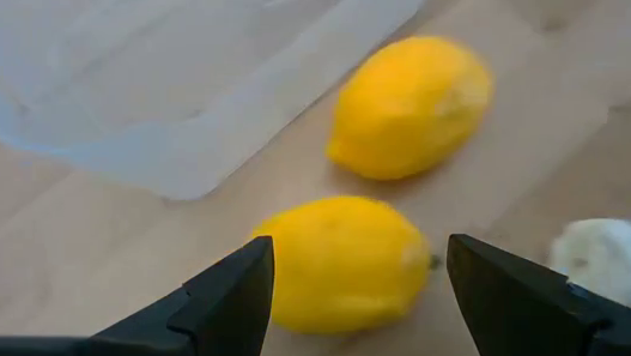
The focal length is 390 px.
**Question:** Nearer to camera: the surface at (x=182, y=267), or the surface at (x=199, y=327)?
**Answer:** The surface at (x=199, y=327)

**Question:** What's the distance from my viewpoint to the surface at (x=85, y=189)? Roughly is fine. Spell it out.
**Answer:** One hundred seventy-six millimetres

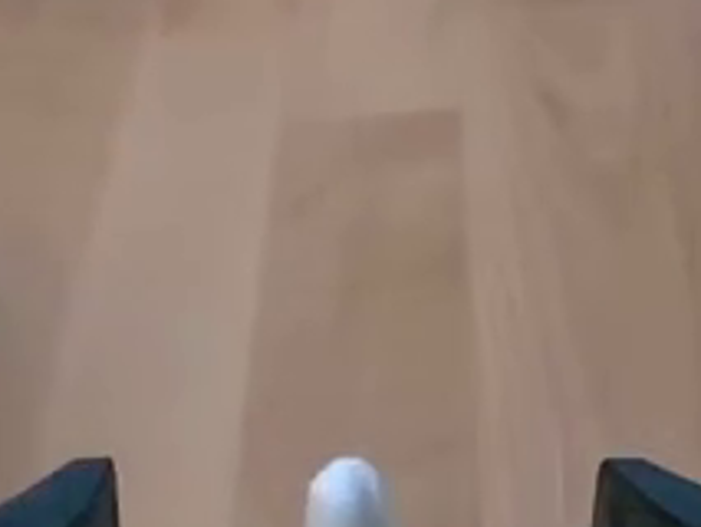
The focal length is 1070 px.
**Question:** What's the distance from my viewpoint to the surface at (x=383, y=37)? Roughly is fine. Spell it out.
**Answer:** Three hundred ten millimetres

